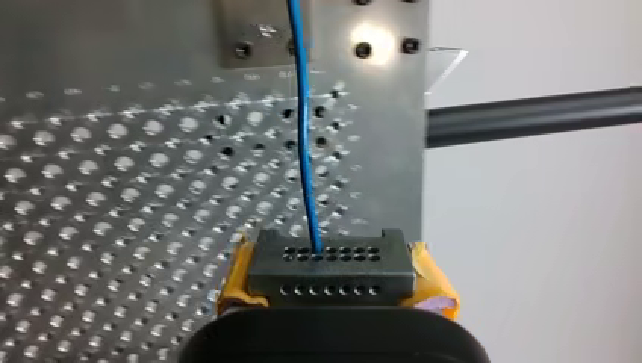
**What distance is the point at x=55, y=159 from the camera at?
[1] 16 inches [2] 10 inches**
[2]

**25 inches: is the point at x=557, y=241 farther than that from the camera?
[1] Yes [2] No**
[2]

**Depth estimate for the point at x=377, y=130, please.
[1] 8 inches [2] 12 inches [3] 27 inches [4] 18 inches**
[2]

